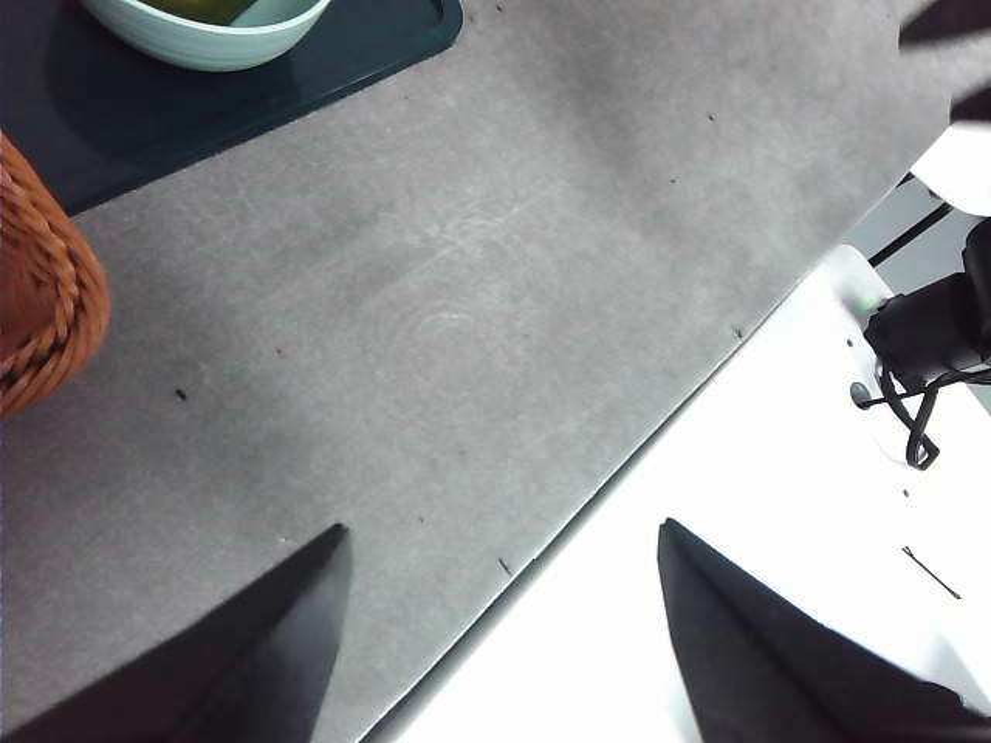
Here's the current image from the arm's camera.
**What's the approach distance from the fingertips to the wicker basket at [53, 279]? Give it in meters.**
0.11 meters

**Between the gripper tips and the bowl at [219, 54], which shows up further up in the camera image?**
the bowl at [219, 54]

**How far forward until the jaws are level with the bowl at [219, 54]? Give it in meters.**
0.22 meters

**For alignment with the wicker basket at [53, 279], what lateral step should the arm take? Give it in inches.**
left by 6 inches

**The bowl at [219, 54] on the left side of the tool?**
yes

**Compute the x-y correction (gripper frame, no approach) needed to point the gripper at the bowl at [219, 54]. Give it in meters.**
left by 0.12 meters and up by 0.09 meters

